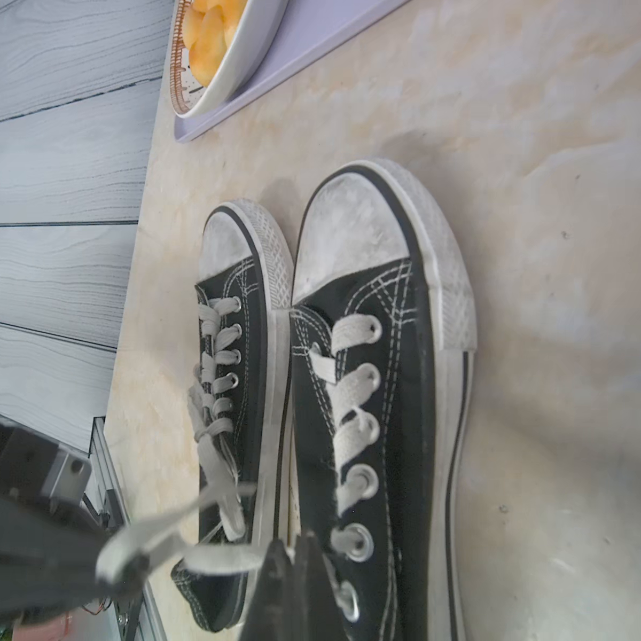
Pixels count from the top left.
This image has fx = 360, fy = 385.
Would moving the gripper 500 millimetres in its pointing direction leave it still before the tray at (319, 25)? No.
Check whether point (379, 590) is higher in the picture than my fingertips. No.
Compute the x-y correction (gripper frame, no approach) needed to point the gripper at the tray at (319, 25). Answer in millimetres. right 14; up 149
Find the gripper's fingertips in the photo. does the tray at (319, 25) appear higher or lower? Higher.
